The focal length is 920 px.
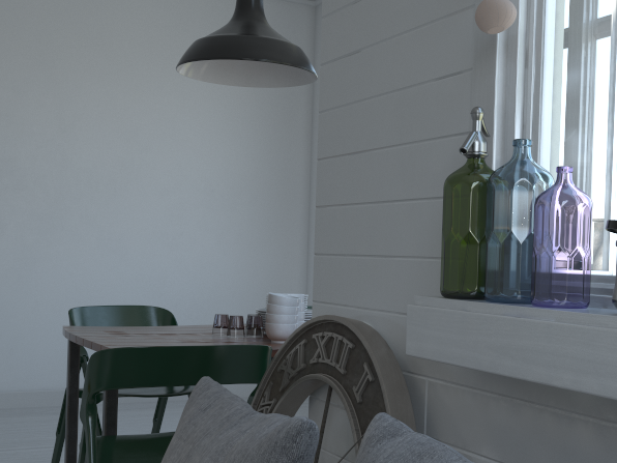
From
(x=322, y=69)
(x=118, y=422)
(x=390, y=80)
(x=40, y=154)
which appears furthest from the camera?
(x=40, y=154)

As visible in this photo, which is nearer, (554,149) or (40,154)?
(554,149)

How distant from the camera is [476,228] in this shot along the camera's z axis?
177 inches

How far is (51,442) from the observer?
6.23 m

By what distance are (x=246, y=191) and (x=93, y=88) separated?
5.14 ft

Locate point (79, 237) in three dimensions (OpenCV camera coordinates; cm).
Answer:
(-189, 6, 779)

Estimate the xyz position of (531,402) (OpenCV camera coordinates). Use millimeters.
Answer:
(467, 358, 1882)

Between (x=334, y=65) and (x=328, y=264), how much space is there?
0.60m

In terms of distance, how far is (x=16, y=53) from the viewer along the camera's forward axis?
761 cm

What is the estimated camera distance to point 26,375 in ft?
25.0

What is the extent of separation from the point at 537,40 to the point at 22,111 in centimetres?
629

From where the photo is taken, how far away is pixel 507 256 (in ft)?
26.4

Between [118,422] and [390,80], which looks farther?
[118,422]

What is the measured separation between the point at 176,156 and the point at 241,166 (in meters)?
0.60

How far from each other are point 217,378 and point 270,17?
5.88 m

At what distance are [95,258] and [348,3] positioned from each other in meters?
5.51

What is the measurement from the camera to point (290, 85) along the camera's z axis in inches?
181

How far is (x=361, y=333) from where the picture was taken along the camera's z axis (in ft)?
7.95

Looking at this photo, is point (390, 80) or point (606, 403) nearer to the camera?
point (606, 403)

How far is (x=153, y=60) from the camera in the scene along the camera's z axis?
807 cm

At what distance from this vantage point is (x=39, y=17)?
7.69 metres

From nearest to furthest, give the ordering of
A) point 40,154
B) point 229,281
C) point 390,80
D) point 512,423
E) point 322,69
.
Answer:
point 512,423 → point 390,80 → point 322,69 → point 40,154 → point 229,281

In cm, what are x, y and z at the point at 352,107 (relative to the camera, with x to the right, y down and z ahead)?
(13, -36, 270)
